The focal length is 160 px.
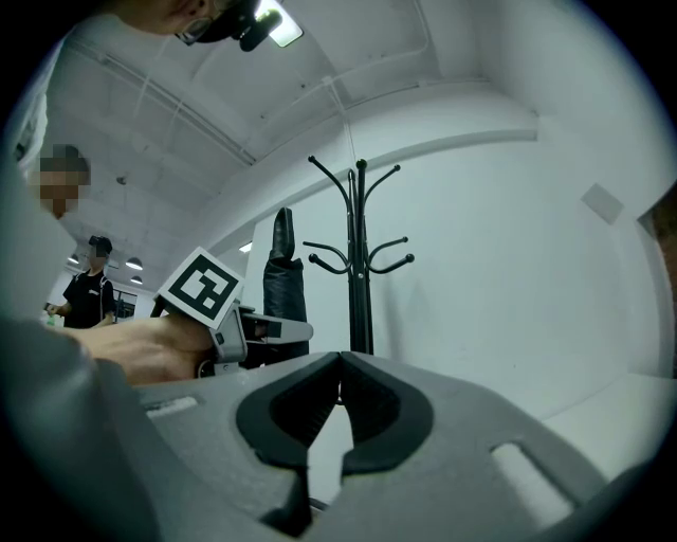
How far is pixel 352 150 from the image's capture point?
1064mm

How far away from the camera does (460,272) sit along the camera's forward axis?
1.839 ft

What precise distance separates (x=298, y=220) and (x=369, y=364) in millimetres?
1204

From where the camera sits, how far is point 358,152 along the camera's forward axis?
1.036 metres

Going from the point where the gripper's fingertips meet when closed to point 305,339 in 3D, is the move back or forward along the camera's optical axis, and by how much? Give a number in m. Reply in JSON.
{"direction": "forward", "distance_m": 0.110}

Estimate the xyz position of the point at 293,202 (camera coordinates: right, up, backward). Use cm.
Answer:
(-39.4, 57.8, -129.1)

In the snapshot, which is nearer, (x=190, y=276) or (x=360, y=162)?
(x=190, y=276)

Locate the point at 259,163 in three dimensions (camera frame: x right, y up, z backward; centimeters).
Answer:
(-122.7, 164.0, -205.2)

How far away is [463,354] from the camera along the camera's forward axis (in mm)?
463

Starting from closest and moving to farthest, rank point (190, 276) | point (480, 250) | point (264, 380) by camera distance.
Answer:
point (264, 380)
point (190, 276)
point (480, 250)

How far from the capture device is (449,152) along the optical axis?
73.7cm

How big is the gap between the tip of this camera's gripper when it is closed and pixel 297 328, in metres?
0.119

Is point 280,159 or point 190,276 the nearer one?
point 190,276

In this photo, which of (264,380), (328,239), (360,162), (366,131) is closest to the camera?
(264,380)

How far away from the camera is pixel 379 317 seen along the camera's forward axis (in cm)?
66.8

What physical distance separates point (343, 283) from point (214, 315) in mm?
697

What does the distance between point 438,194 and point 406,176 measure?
235 millimetres

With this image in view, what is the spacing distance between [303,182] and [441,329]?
4.555 feet

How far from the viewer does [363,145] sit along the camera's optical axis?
1.037 metres

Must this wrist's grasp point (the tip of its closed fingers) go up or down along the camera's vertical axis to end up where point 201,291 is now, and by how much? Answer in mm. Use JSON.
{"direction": "up", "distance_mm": 32}

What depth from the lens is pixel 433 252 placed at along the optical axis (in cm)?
64.0

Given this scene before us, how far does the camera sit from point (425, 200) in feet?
2.391

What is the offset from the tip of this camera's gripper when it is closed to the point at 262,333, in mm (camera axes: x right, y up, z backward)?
(-85, -24, -68)

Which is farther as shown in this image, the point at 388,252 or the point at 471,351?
the point at 388,252

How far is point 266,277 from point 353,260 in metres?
0.241

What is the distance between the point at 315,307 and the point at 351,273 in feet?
1.614

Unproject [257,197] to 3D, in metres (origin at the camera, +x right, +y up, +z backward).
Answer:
(-0.940, 0.833, -1.633)
